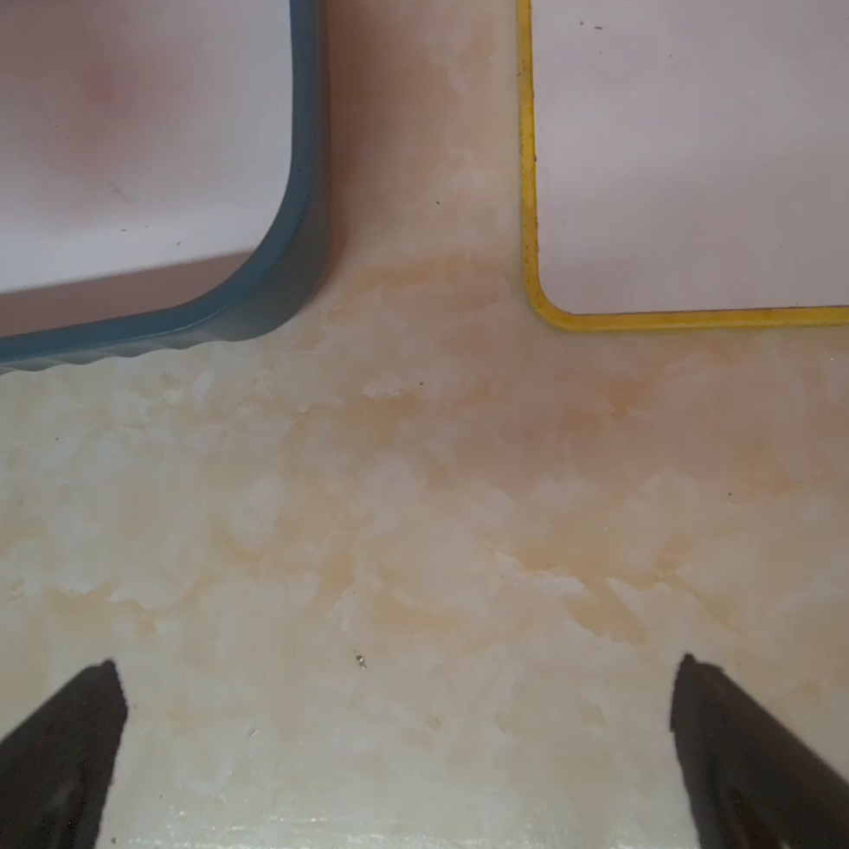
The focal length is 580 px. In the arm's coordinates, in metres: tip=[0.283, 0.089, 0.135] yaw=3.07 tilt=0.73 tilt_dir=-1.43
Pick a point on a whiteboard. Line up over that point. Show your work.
Whiteboard: at (834, 105)
Going straight down, the gripper lands at: (453, 612)
Error right in the image ~ 0.153 m
Error up in the image ~ 0.177 m
Image right, in the arm's axes = (cos(yaw), sin(yaw)) = (cos(3.07), sin(3.07)) = (-0.997, 0.072)
Image up, in the arm's axes = (-sin(yaw), cos(yaw)) = (-0.072, -0.997)
Move = error right * image right + error up * image up = 0.153 * (-0.997, 0.072) + 0.177 * (-0.072, -0.997) = (-0.165, -0.165) m
Target = tip + move = (0.283, 0.089) + (-0.165, -0.165) = (0.118, -0.076) m
Length of the move = sqrt((-0.165)**2 + (-0.165)**2) = 0.233 m
Already lined up (within 0.02 m)? 0.233 >= 0.02, so no
